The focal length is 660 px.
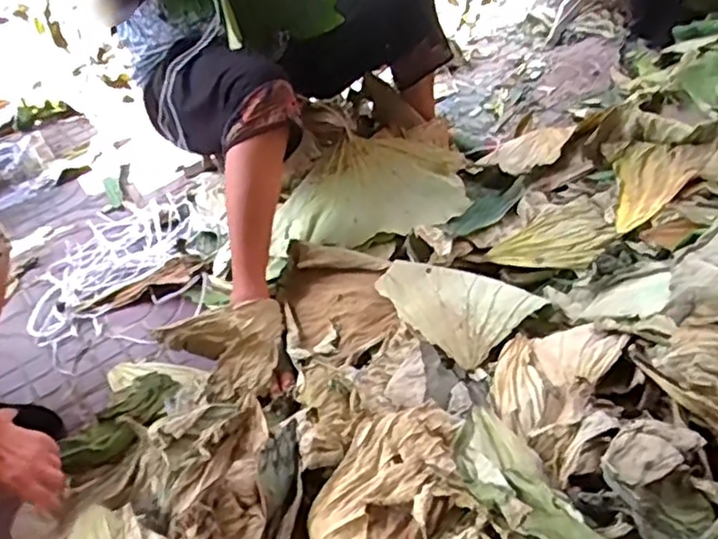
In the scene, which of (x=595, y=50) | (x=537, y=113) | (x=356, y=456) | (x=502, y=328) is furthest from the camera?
(x=595, y=50)

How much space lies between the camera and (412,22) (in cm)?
124.0

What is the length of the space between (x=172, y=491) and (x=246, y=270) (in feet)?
1.39

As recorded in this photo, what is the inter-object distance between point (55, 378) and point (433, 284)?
664mm

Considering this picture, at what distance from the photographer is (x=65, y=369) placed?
1135 millimetres

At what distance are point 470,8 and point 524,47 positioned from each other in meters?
0.33

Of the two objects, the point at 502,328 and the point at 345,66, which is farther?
the point at 345,66

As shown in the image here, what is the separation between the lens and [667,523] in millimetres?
573

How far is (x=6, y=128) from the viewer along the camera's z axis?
189.3 centimetres

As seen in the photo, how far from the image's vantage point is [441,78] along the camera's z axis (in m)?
1.79

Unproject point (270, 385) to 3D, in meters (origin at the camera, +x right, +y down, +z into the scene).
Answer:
(-0.132, 0.174, 0.985)

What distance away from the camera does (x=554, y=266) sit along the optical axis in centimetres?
102.3

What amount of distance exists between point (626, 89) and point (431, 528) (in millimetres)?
1189

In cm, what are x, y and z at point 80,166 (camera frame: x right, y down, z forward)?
(-70.1, -26.0, 165.5)

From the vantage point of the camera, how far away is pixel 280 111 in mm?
1012

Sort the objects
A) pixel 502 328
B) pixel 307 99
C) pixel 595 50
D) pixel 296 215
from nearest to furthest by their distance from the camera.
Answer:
1. pixel 502 328
2. pixel 296 215
3. pixel 307 99
4. pixel 595 50

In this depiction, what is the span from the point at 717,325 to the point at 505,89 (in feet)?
3.52

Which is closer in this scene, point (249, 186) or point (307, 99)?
point (249, 186)

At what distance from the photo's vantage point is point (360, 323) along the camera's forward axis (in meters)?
1.01

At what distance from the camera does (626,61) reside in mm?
1571

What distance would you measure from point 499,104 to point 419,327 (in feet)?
2.88

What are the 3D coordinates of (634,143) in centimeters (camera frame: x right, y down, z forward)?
(46.5, -21.2, 110.8)

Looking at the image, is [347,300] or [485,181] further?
[485,181]
